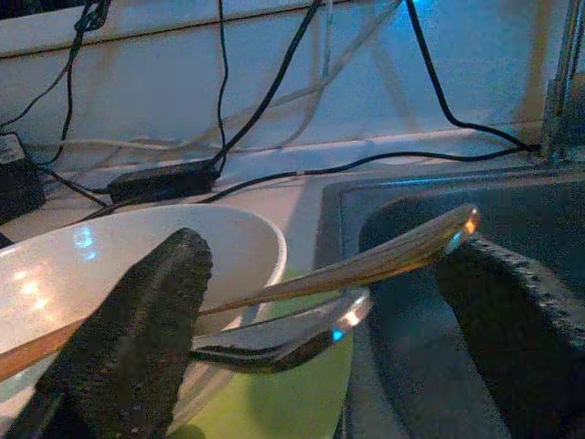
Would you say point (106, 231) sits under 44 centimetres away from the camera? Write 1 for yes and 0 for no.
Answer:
1
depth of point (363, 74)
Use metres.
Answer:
Around 0.427 metres.
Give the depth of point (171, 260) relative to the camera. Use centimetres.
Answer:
Around 8.1 centimetres.
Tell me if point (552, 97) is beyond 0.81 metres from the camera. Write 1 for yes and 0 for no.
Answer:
0
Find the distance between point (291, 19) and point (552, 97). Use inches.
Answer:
Around 11.2 inches.
